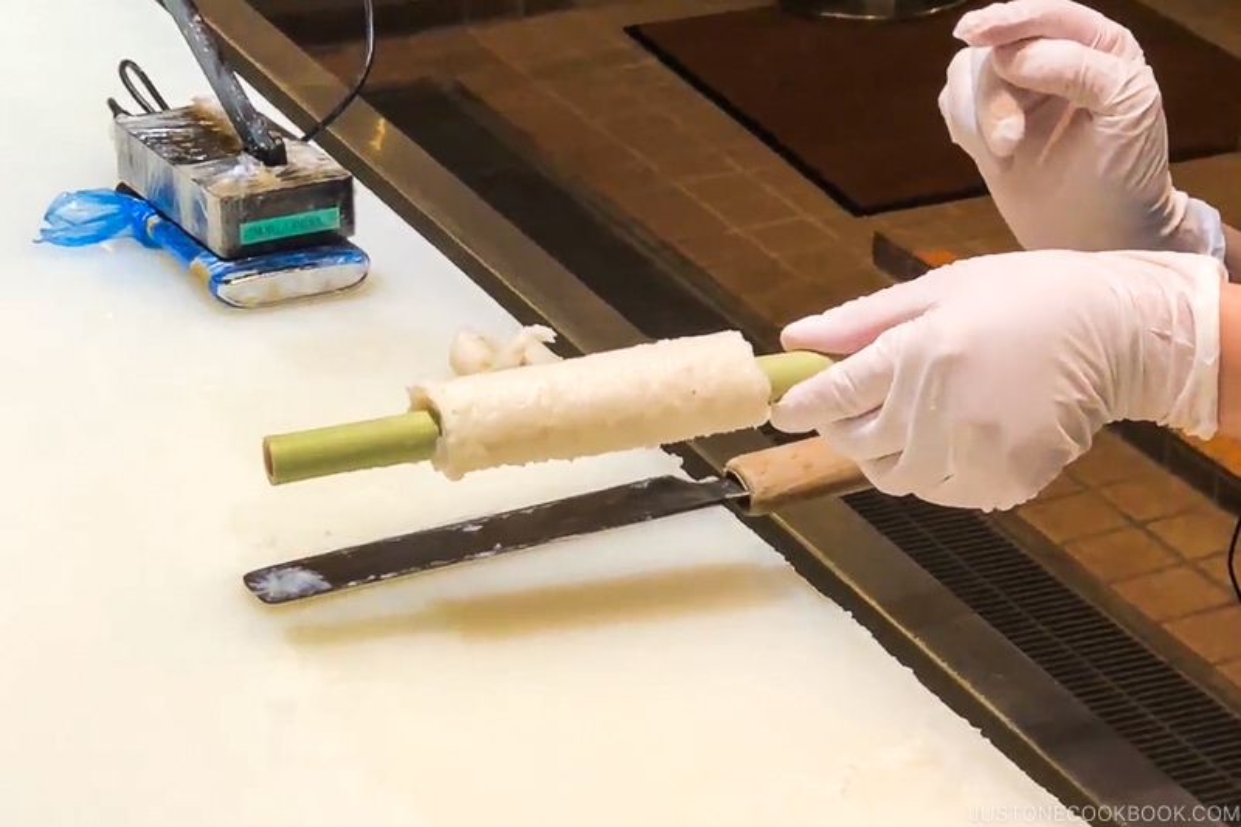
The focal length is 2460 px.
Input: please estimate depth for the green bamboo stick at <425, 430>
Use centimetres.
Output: roughly 108.9 centimetres
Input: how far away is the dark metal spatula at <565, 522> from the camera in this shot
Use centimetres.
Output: roughly 119.8 centimetres
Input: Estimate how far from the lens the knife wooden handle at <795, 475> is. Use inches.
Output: roughly 46.8 inches
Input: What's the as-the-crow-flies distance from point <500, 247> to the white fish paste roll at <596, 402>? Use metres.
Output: roughly 0.344 metres
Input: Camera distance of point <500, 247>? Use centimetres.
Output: roughly 143.8 centimetres
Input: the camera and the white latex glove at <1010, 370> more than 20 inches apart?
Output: yep
